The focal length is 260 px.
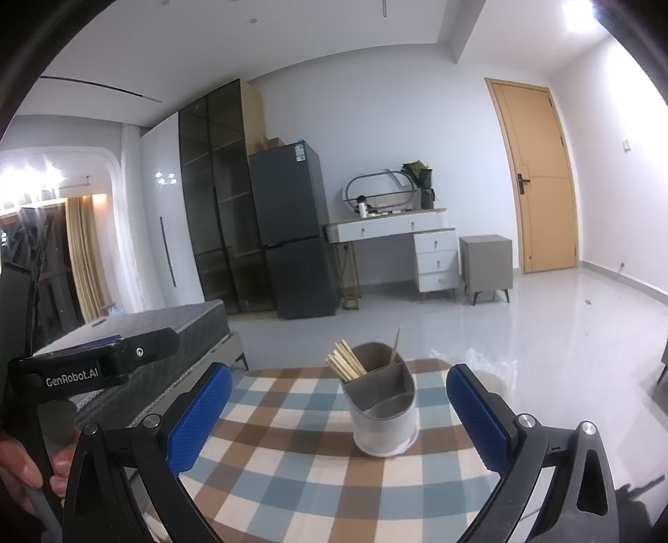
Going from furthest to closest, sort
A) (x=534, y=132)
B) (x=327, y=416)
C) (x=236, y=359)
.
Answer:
(x=534, y=132) > (x=236, y=359) > (x=327, y=416)

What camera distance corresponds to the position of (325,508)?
288mm

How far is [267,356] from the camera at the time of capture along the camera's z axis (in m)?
1.560

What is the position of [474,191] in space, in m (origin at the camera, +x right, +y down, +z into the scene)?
(1.250, -0.913, 2.036)

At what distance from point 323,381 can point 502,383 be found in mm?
574

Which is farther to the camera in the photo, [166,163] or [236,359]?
[166,163]

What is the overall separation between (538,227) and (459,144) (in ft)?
3.891

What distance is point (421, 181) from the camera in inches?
78.21

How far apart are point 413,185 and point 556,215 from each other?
167.1 cm

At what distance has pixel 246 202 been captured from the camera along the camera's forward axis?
196.6 cm

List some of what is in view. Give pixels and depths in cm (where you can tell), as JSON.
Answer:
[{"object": "checked tablecloth", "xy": [301, 451], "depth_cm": 41.6}, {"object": "single stick", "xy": [395, 345]}, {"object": "white utensil holder", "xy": [382, 407], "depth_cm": 36.5}]

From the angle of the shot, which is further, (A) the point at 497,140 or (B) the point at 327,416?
(A) the point at 497,140

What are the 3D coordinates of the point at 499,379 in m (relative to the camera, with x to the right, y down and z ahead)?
(0.527, 0.295, 0.700)

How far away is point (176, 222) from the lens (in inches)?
83.15

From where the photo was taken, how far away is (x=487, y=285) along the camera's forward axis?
1664 millimetres

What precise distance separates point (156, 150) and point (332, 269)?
233.4 centimetres

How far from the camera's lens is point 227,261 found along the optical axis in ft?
7.057

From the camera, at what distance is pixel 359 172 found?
7.064 feet
